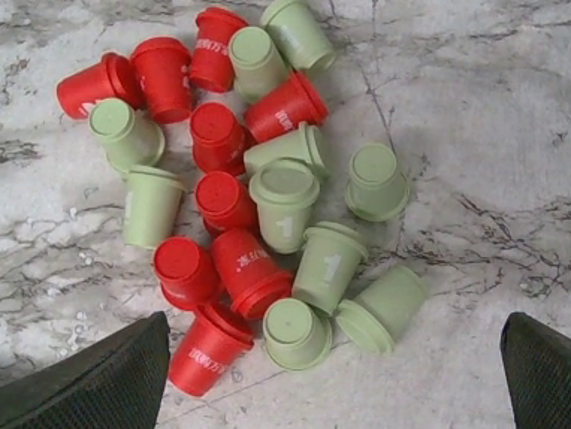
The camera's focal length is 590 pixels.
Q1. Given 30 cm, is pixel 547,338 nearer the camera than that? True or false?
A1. true

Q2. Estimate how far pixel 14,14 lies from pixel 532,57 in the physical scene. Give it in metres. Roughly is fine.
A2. Taking depth into account, pixel 532,57 and pixel 14,14 are 0.34 m apart.

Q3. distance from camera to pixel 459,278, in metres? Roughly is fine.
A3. Along the camera's viewing axis, pixel 459,278 is 0.32 m out.

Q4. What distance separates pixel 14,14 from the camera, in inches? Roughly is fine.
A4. Pixel 14,14 has a depth from the camera of 17 in.

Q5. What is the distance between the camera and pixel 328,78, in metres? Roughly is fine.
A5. The range from the camera to pixel 328,78 is 0.37 m.

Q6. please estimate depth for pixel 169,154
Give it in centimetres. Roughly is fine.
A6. From the lens, pixel 169,154 is about 37 cm away.

